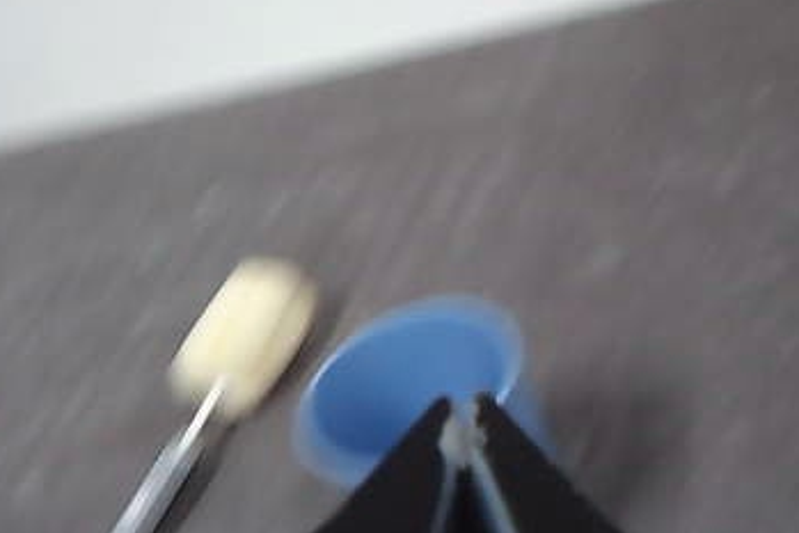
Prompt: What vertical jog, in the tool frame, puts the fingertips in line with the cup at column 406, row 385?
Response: Down by 13.5 cm

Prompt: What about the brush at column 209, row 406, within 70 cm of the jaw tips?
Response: Yes

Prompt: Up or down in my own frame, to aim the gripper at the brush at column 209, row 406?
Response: Down

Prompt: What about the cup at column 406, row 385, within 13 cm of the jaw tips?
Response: No

